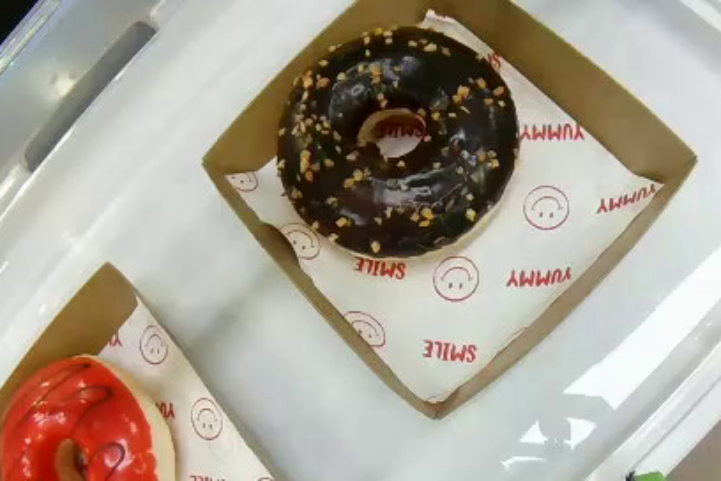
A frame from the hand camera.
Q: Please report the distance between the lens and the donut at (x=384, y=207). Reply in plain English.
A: Approximately 223 mm.
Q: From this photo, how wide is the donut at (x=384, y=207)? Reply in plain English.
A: Something like 88 mm.
